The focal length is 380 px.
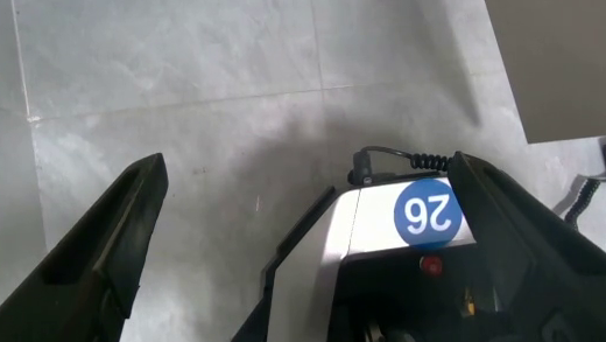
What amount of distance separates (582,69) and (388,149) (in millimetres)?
321

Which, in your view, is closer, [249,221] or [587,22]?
[587,22]

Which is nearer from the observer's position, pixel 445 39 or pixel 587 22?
pixel 587 22

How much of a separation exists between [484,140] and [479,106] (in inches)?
2.78

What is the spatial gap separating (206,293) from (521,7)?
741mm

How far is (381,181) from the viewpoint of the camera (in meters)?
0.531

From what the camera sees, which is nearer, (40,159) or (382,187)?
(382,187)

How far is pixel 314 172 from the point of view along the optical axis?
760mm

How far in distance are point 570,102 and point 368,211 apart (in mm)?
363

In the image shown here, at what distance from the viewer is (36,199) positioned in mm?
691

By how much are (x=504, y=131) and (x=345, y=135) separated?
335mm

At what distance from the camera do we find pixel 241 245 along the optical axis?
2.413 ft

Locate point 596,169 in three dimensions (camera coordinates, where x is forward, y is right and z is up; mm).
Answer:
(834, 614, 2)

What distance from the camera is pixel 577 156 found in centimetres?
83.2

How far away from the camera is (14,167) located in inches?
25.25

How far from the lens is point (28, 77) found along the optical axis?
703 mm

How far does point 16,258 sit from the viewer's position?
2.013ft

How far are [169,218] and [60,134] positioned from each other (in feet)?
0.873

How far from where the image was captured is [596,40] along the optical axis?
539mm

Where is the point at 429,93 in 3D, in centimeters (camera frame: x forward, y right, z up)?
(80.3, 25.6, 15.7)

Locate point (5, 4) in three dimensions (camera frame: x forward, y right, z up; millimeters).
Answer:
(676, -548, 307)
